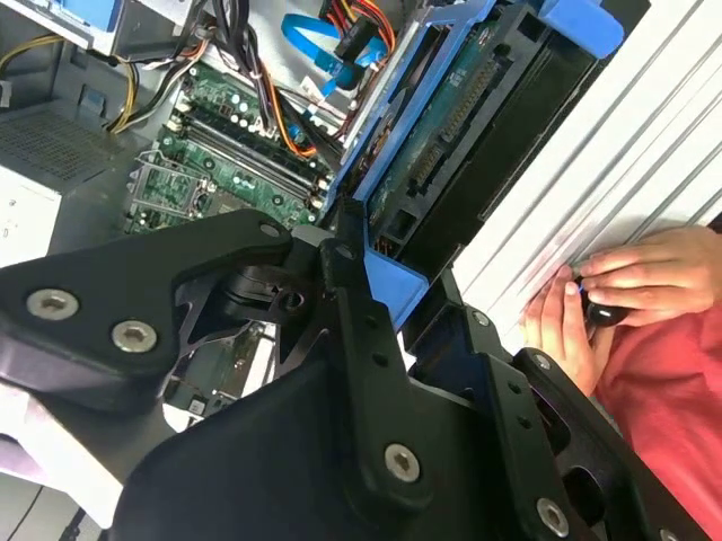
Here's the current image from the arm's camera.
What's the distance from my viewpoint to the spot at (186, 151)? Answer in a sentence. Its depth is about 434 mm.
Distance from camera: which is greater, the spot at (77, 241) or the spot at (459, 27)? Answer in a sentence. The farther one is the spot at (77, 241).
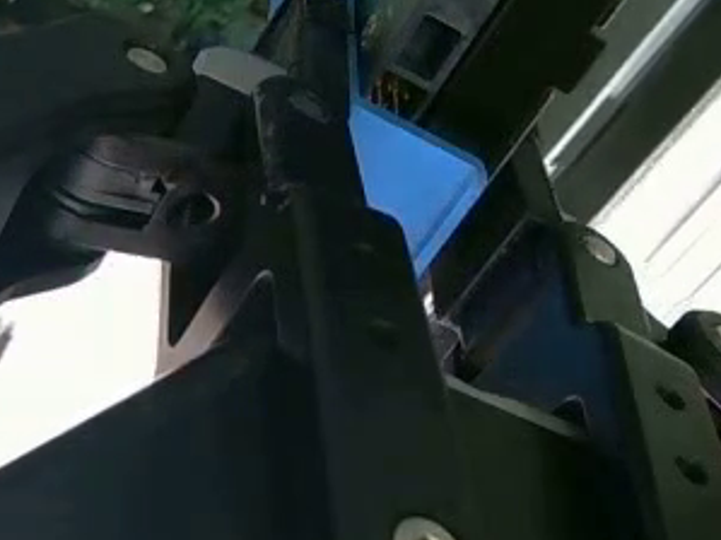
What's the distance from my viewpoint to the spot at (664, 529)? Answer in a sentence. Its depth is about 79 mm.
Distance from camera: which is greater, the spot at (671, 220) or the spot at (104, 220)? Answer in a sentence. The farther one is the spot at (671, 220).
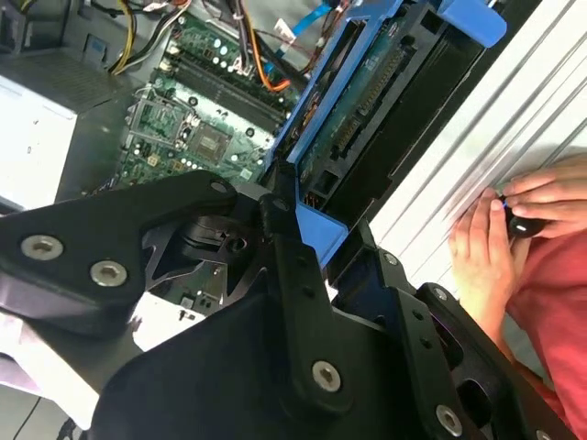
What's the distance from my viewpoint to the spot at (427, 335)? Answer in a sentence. Its depth is about 86 mm.
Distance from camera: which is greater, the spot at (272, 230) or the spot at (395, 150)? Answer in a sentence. The farther one is the spot at (395, 150).
